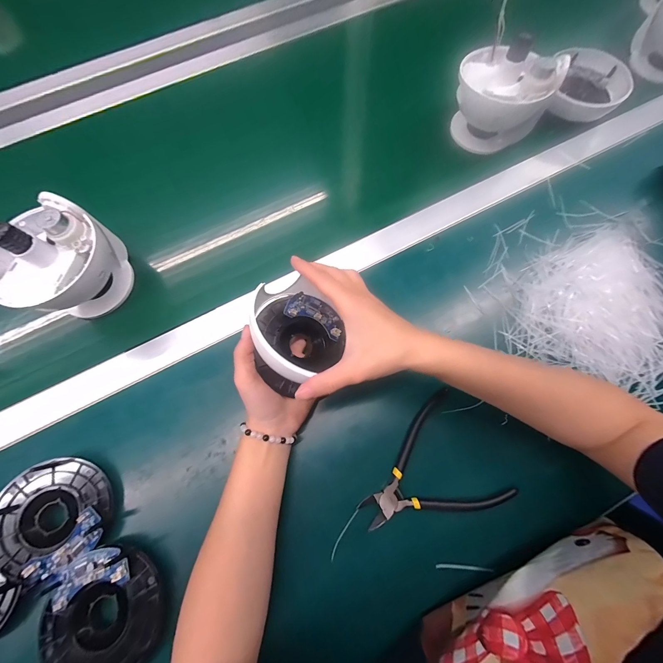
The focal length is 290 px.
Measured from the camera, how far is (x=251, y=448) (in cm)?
26.6

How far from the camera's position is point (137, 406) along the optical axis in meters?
0.32

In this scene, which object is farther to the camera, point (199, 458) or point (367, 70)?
point (367, 70)

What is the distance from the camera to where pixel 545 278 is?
361 millimetres

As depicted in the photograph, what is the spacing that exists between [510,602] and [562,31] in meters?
1.25

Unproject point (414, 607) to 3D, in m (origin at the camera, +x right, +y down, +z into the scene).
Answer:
(0.082, 0.273, 0.287)

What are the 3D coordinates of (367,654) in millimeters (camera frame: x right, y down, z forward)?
(32, 288, 259)

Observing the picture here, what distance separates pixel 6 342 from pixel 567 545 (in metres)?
0.62

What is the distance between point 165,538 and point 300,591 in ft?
0.47

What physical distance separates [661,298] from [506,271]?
0.18 metres

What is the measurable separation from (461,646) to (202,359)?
12.77 inches

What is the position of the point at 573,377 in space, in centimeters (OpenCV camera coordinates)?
(21.0, 4.0, 25.2)

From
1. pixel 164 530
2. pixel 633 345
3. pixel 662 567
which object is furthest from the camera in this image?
pixel 633 345

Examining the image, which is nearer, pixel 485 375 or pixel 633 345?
pixel 485 375

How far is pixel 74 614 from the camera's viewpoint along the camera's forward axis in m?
0.26

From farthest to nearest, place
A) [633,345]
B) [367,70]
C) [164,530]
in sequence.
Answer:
[367,70], [633,345], [164,530]

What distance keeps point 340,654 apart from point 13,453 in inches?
15.18

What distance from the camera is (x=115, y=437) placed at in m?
0.32

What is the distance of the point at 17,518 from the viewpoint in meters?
0.28

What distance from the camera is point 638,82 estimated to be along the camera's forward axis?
50.9 cm

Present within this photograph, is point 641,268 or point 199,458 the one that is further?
point 641,268

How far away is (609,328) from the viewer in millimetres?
333

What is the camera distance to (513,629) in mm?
191
